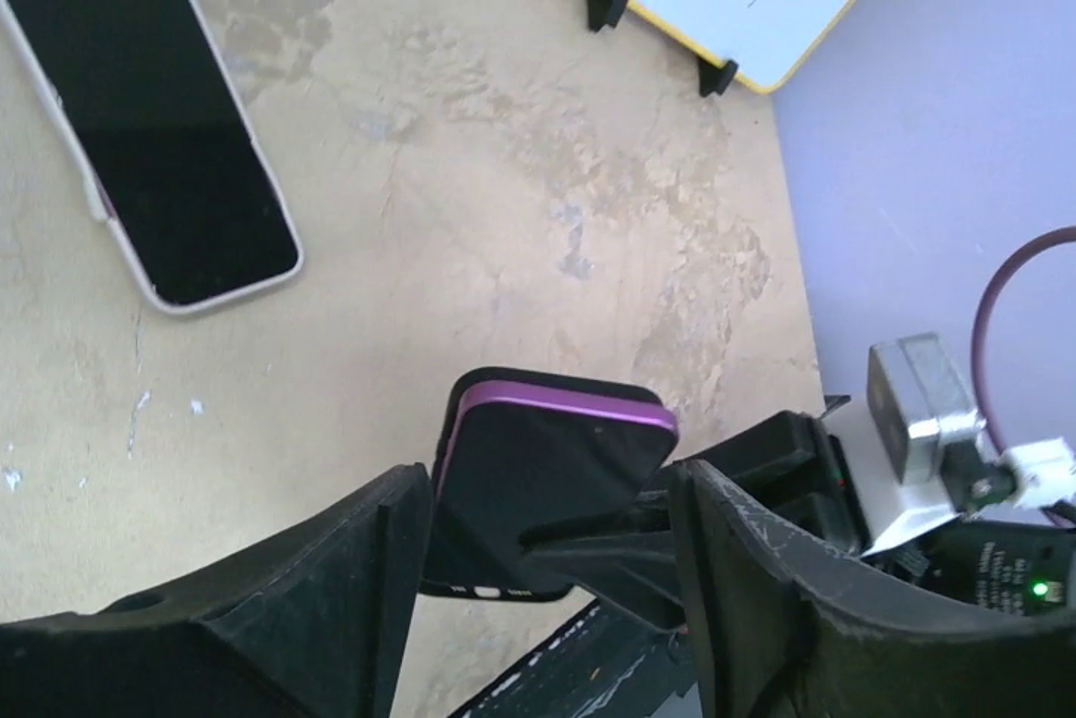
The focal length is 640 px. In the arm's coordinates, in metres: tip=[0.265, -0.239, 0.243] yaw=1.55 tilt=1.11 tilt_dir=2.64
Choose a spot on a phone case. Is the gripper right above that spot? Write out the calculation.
Phone case: pixel (94, 193)
Going straight down, the gripper lands at: (241, 443)
Offset right in the picture ≈ -0.067 m
Offset up in the picture ≈ 0.108 m
Picture right, in the arm's axes = (cos(yaw), sin(yaw)) = (cos(1.55), sin(1.55)) = (0.021, 1.000)
Picture up, in the arm's axes = (-sin(yaw), cos(yaw)) = (-1.000, 0.021)
Move = offset right × picture right + offset up × picture up = -0.067 × (0.021, 1.000) + 0.108 × (-1.000, 0.021) = (-0.109, -0.065) m
Goal = tip + move = (0.265, -0.239) + (-0.109, -0.065) = (0.156, -0.304) m
Distance to move = √((-0.109)² + (-0.065)²) = 0.127 m
Lined up (within 0.02 m)? 0.127 ≥ 0.02, so no
